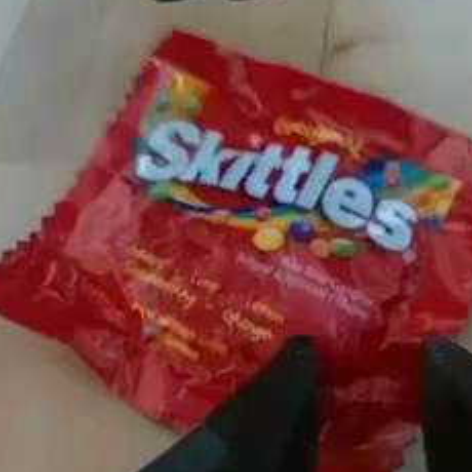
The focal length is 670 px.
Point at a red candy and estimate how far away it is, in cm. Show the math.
Pixel: (247, 148)
Edge pixels: (160, 419), (347, 91)
Apparent size = √((347 − 160)² + (419 − 91)²) = 378 px
Real size ≈ 7.2 cm
Depth = focal length × real size ÷ apparent size = 670 × 7.2 ÷ 378 = 12.8 cm
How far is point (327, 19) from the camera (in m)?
0.17
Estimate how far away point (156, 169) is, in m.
0.13
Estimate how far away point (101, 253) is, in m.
0.12
